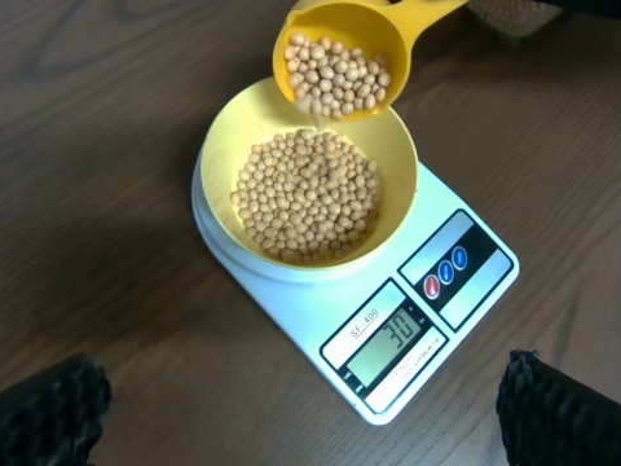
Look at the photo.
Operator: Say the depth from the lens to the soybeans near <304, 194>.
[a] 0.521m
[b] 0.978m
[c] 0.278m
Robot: c
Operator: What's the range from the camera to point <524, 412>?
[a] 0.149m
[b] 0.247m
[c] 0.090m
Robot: c
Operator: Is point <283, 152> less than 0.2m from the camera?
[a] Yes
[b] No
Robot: b
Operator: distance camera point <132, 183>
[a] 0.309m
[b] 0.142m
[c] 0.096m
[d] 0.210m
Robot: a
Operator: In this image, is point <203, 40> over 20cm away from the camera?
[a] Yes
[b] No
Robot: a
